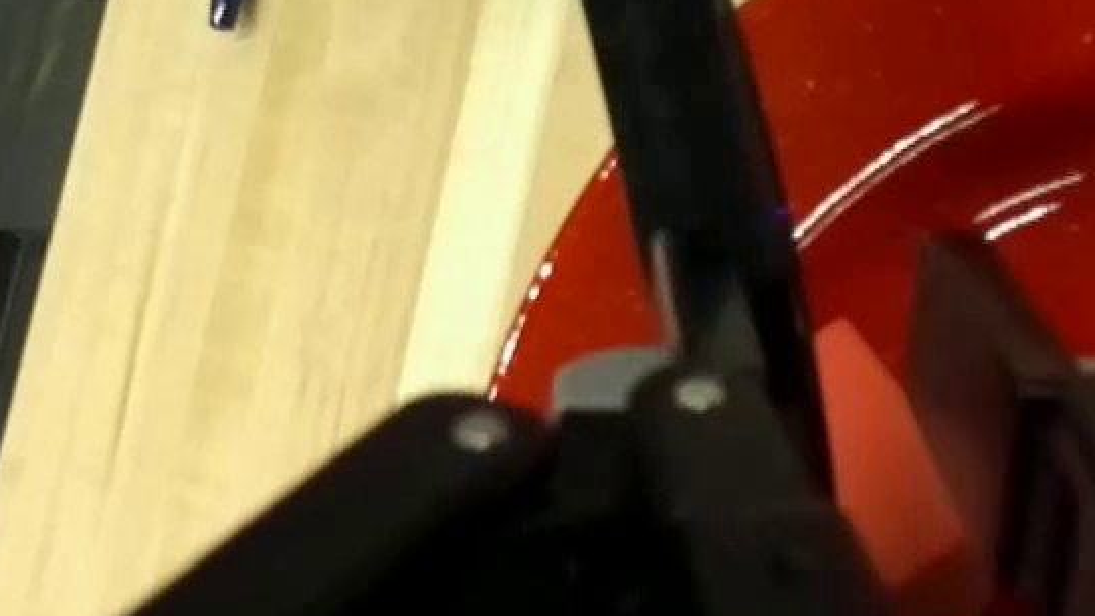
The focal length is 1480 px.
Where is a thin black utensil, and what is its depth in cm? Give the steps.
Location: (655, 1)
Opposite edges: (609, 105), (751, 71)
Apparent size = √((751 − 609)² + (105 − 71)²) = 146 px
Actual size ≈ 1.6 cm
Distance from the camera = focal length × actual size ÷ apparent size = 1480 × 1.6 ÷ 146 = 16.2 cm
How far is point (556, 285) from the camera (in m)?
0.25
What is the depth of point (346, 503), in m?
0.11
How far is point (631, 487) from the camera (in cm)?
12.1
